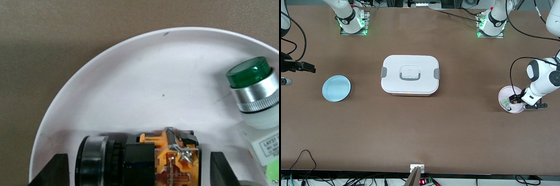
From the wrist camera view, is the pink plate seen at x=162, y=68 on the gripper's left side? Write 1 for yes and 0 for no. 0
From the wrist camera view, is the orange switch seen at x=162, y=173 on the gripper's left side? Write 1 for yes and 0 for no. 0
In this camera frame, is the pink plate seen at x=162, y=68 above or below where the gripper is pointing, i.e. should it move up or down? Up.
